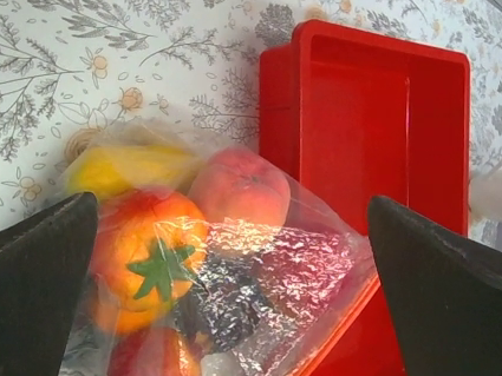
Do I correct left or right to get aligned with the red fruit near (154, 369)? left
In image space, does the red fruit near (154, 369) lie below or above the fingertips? below
